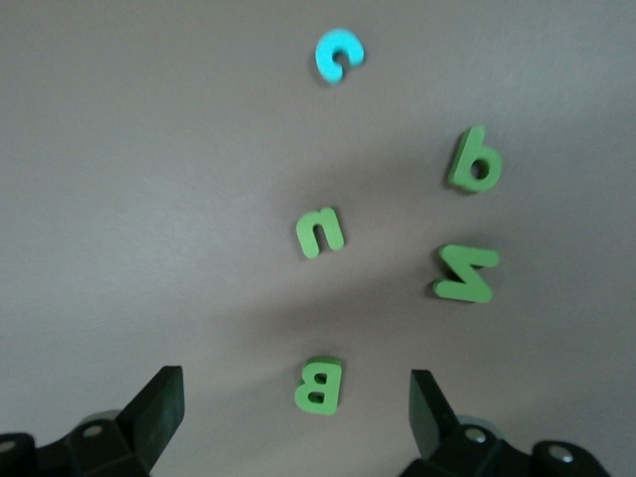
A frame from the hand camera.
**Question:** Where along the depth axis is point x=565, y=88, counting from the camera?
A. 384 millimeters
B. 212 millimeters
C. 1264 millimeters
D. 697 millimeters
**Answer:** B. 212 millimeters

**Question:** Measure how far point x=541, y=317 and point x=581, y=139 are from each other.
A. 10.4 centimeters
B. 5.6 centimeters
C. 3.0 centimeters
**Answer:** A. 10.4 centimeters

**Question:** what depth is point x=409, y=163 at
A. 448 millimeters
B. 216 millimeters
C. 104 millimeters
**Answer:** B. 216 millimeters

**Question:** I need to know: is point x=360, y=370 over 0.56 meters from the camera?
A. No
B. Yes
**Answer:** A. No

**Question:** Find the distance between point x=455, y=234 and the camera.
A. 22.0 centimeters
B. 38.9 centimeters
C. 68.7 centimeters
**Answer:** A. 22.0 centimeters

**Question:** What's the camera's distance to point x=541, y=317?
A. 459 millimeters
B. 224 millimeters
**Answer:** B. 224 millimeters

